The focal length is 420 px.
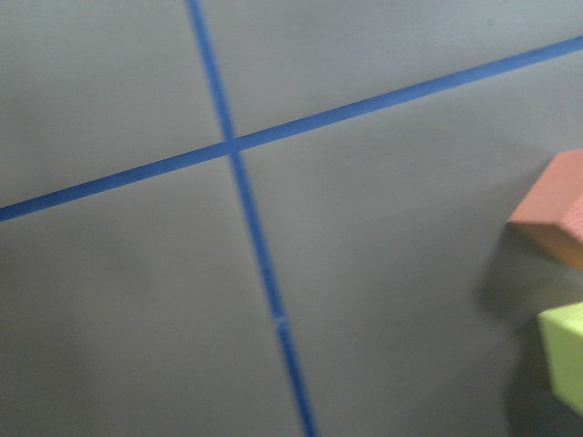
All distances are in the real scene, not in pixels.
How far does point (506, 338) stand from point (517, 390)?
1.56 inches

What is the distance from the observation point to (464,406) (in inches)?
12.32

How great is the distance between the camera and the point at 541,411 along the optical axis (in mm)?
312

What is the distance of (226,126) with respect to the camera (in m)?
0.310

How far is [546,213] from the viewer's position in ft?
0.887

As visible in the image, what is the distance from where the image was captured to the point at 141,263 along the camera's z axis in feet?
1.031

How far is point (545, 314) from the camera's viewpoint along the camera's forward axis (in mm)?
307

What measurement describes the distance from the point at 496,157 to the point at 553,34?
0.098 m

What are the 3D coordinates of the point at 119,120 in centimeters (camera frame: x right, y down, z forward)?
(-12.6, -7.4, 31.1)

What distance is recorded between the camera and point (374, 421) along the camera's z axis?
0.314m

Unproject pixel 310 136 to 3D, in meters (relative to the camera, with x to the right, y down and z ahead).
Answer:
(0.013, -0.062, 0.310)

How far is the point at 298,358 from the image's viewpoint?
314mm

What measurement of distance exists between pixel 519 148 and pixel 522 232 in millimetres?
61

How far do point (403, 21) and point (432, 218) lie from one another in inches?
5.70

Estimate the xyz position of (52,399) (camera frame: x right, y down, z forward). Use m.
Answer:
(-0.180, 0.134, 0.318)

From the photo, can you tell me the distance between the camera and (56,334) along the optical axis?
317mm

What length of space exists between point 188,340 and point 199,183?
117 millimetres

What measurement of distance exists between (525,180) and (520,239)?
0.142ft
